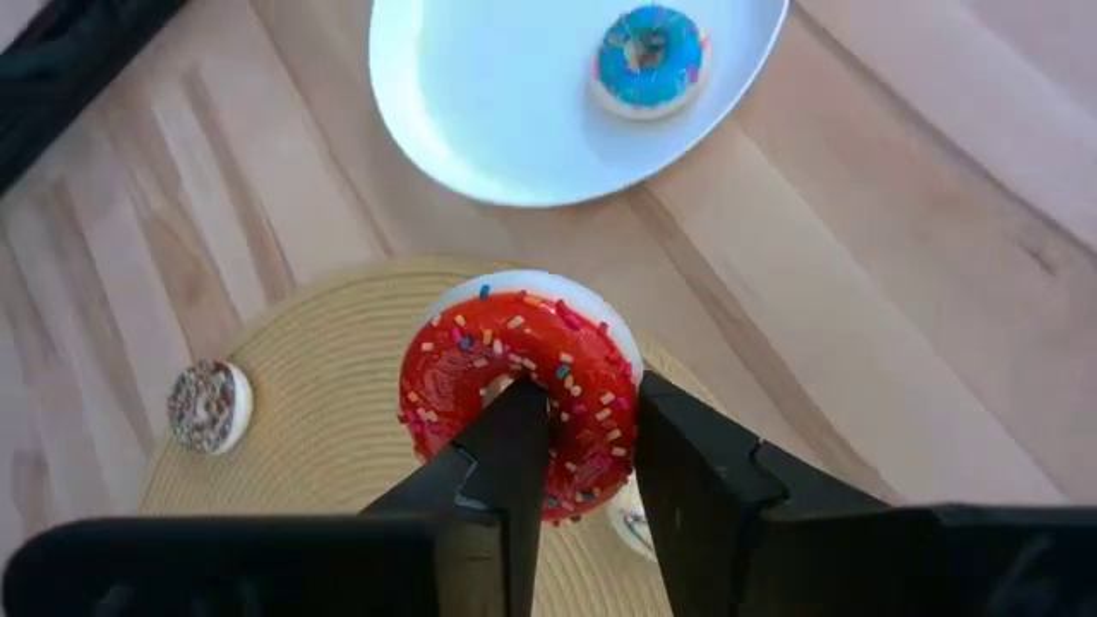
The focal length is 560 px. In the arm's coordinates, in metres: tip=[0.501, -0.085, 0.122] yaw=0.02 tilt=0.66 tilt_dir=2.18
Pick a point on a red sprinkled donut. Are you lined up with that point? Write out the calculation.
Red sprinkled donut: at (587, 388)
Going straight down, the gripper lands at: (598, 400)
Offset right in the image ≈ 0.003 m
Offset up in the image ≈ 0.001 m
Image right, in the arm's axes = (cos(yaw), sin(yaw)) = (cos(0.02), sin(0.02)) = (1.000, 0.020)
Image up, in the arm's axes = (-sin(yaw), cos(yaw)) = (-0.020, 1.000)
Move = offset right * image right + offset up * image up = 0.003 * (1.000, 0.020) + 0.001 * (-0.020, 1.000) = (0.003, 0.001) m
Goal = tip + move = (0.501, -0.085) + (0.003, 0.001) = (0.504, -0.084) m
Distance to move = sqrt(0.003^2 + 0.001^2) = 0.003 m
Lined up (within 0.02 m)? 0.003 < 0.02, so yes
